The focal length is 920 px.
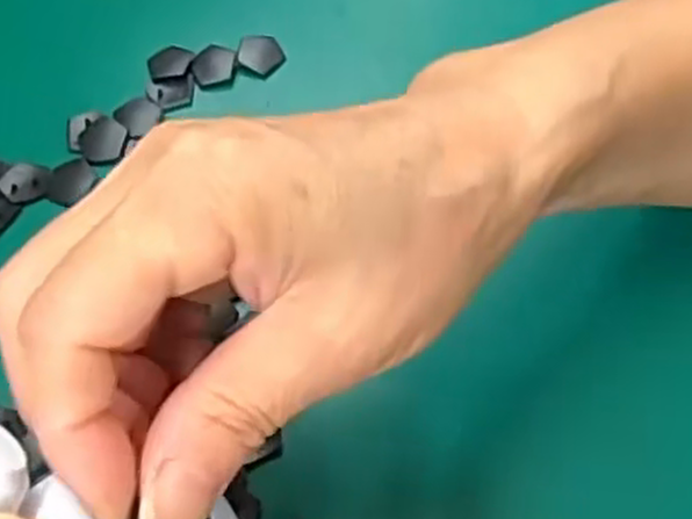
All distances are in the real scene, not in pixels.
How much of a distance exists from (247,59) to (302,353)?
20.7cm

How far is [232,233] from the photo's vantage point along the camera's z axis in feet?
0.560

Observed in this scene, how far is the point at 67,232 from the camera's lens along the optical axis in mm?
188

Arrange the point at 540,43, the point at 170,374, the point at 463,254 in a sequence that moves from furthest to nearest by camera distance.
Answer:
the point at 540,43 > the point at 170,374 > the point at 463,254

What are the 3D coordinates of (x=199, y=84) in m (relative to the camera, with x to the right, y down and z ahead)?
(-0.058, -0.070, 0.360)

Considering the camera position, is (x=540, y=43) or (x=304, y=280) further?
(x=540, y=43)

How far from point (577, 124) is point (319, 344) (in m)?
0.080

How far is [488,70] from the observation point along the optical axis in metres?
0.223

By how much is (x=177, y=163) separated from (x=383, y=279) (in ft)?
0.154

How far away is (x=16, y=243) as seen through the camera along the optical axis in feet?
1.086

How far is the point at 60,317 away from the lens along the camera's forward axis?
166 millimetres

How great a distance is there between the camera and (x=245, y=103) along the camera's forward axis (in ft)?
1.181

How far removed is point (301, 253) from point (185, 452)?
0.046 m

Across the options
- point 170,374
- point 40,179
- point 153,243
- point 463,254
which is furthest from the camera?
point 40,179

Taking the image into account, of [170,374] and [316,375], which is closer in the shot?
[316,375]

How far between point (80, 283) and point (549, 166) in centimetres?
10.6

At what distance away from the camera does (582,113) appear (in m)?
0.213

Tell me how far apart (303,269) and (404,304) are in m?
0.022

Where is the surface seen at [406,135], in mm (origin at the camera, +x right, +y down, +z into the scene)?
(13, -26, 194)

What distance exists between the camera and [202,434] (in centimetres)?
18.6

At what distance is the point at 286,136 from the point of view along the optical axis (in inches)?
7.09

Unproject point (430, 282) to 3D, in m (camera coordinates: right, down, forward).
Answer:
(0.017, 0.005, 0.190)

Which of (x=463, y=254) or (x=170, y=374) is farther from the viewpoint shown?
(x=170, y=374)
